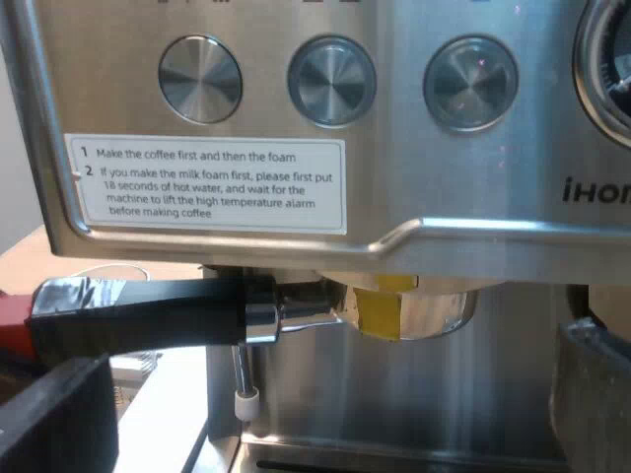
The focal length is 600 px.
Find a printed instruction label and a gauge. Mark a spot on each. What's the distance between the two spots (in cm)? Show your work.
Printed instruction label: pixel (207, 184), depth ≈ 15.4 cm
Gauge: pixel (613, 59), depth ≈ 12.7 cm
Difference in the image plane ≈ 9.3 cm
Depth difference = 15.4 - 12.7 = 2.7 cm
Distance = √(difference in the image plane² + depth difference²) = √(9.3² + 2.7²) = 9.7 cm
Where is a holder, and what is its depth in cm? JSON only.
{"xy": [424, 305], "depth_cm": 20.7}
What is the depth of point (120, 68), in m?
0.143
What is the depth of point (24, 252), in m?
0.663
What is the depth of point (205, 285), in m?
0.226
